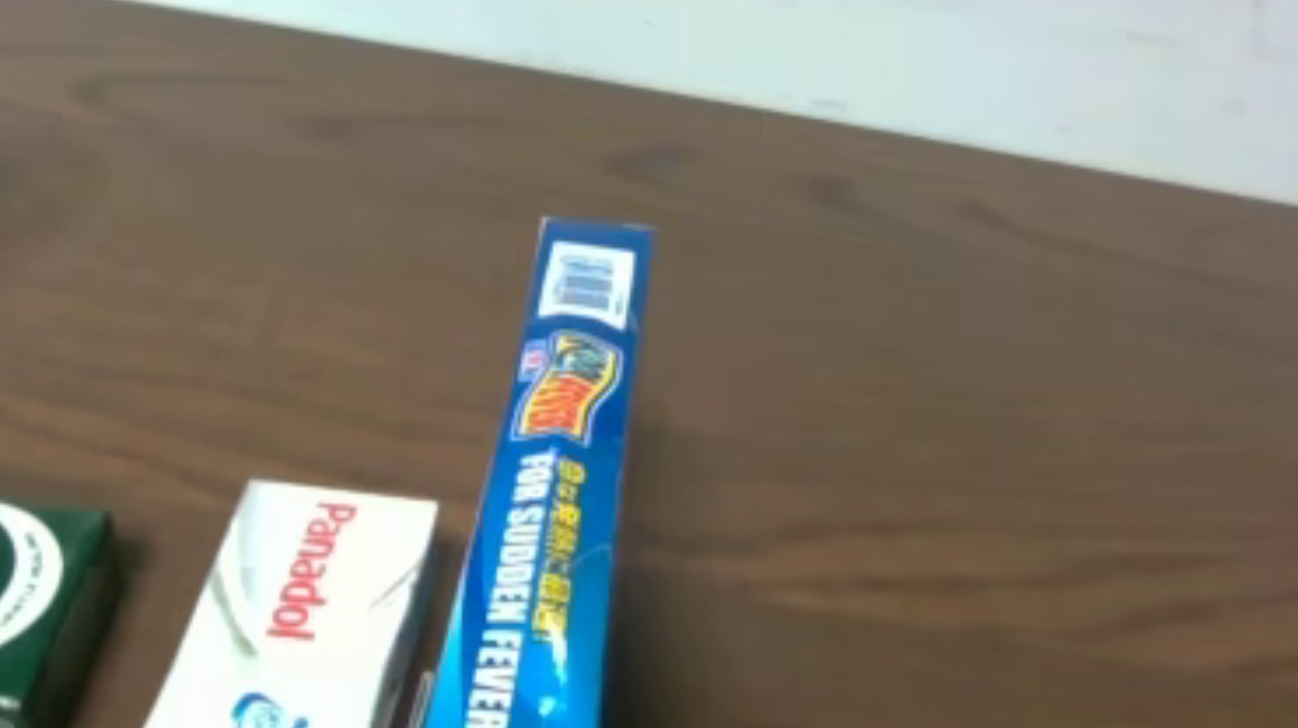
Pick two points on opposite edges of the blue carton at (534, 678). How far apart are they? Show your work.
True span ≈ 2.4 cm
Endpoints: (435, 669), (598, 685)
Span in the image = sqrt((598 - 435)^2 + (685 - 669)^2) = 164 px
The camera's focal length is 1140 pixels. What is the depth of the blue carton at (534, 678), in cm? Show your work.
Depth = focal length * true span / span in the image = 1140 * 2.4 / 164 = 16.7 cm
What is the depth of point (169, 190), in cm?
44.7
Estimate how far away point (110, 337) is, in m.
0.375
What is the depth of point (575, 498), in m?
0.192
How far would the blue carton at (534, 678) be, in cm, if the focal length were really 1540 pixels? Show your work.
Depth = focal length * true span / span in the image = 1540 * 2.4 / 164 = 22.5 cm
